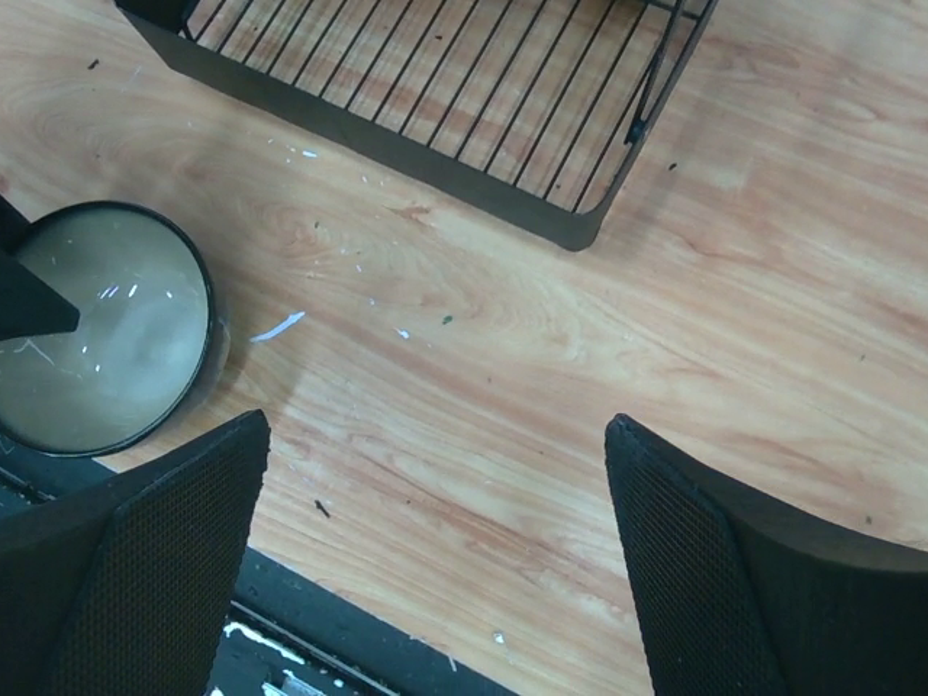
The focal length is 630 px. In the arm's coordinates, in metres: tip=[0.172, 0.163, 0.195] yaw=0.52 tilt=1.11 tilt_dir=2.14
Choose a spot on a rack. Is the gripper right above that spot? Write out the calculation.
Rack: pixel (498, 94)
Going straight down, the gripper lands at: (483, 464)
Error right in the picture ≈ 0.010 m
Error up in the picture ≈ 0.214 m
Picture right, in the arm's axes = (cos(yaw), sin(yaw)) = (cos(0.52), sin(0.52)) = (0.868, 0.497)
Picture up, in the arm's axes = (-sin(yaw), cos(yaw)) = (-0.497, 0.868)
Move = error right × picture right + error up × picture up = 0.010 × (0.868, 0.497) + 0.214 × (-0.497, 0.868) = (-0.098, 0.191) m
New position = tip + move = (0.172, 0.163) + (-0.098, 0.191) = (0.074, 0.354) m
Distance to move = √((-0.098)² + 0.191²) = 0.215 m
Lined up (within 0.02 m)? 0.215 ≥ 0.02, so no
